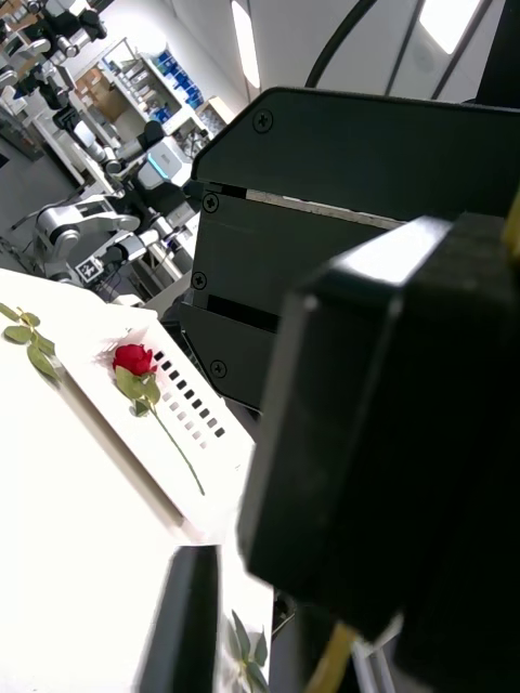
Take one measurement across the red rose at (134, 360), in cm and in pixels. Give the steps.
True span ≈ 6.6 cm
Edge pixels: (114, 360), (151, 360)
Span in the image = 151 - 114 = 37 px
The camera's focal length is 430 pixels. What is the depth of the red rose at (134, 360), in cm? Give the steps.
Distance from the camera = focal length * true span / span in the image = 430 * 6.6 / 37 = 76.7 cm
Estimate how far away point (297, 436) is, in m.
0.064
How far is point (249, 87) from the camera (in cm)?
544.4
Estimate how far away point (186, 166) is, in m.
2.052
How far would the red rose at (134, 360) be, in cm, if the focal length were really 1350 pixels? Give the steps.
Distance from the camera = focal length * true span / span in the image = 1350 * 6.6 / 37 = 240.8 cm
